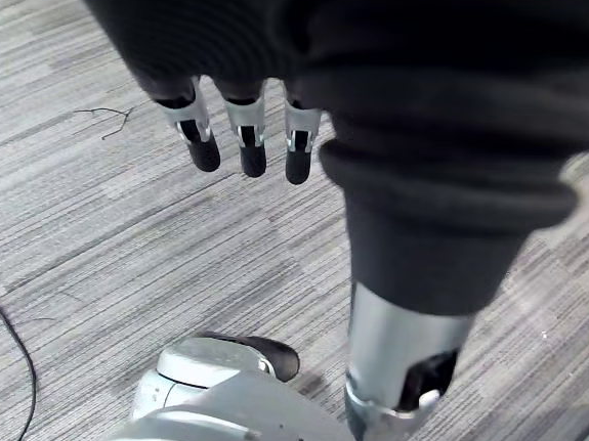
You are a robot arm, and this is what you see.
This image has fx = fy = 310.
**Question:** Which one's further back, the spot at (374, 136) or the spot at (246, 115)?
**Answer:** the spot at (246, 115)

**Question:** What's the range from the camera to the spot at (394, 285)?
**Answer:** 6.7cm

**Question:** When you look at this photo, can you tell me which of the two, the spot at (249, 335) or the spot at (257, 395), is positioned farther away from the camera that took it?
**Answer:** the spot at (249, 335)

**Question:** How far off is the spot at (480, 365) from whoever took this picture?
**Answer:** 53.6cm

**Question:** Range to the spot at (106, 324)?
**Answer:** 49.4cm

